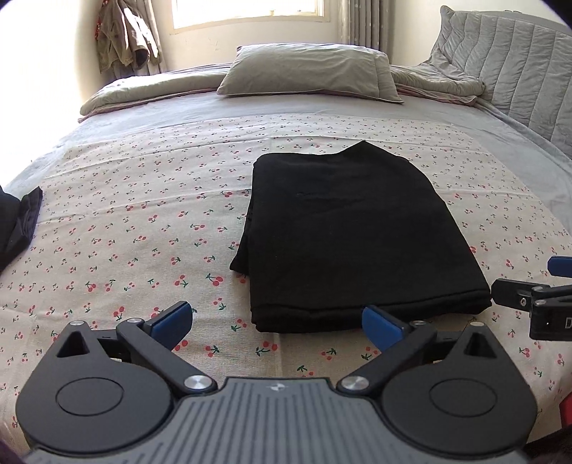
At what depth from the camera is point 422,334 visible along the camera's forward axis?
82mm

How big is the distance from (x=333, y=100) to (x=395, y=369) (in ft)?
2.944

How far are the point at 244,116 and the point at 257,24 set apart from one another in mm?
2045

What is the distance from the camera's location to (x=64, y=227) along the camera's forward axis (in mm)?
347

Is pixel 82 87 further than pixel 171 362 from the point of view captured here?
Yes

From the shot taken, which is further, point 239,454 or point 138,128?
point 138,128

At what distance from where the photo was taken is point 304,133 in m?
0.541

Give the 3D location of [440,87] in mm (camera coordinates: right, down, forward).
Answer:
(790, -759, 935)

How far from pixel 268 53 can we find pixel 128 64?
1.600 m

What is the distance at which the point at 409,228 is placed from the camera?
10.63 inches

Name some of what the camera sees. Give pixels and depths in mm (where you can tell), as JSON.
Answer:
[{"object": "bed", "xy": [518, 168]}, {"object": "quilted grey headboard", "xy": [511, 61]}, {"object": "grey pillow", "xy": [307, 73], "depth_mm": 810}, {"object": "cherry-print sheet", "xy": [143, 221], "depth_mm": 341}]

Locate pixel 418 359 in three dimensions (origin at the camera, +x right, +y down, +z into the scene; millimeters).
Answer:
(47, 38, 73)

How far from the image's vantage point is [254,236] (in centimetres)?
24.9

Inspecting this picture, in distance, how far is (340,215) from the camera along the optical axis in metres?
0.292

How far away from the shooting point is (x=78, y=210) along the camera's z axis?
38.2cm

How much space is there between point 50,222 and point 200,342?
40.3 centimetres

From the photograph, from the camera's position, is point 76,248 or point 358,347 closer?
point 358,347

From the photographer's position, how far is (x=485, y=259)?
26.4cm
